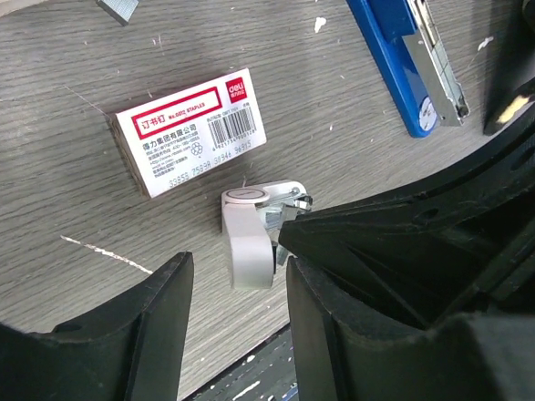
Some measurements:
[request] Determine the axial distance between the fingertips and the blue stapler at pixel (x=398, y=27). Answer in inches. Number only.
[reply] 6.0
[request] Give me the side offset to the blue stapler, measured from the fingertips. Answer in inches. Number only. Use signs: + is right.
[reply] 3.9
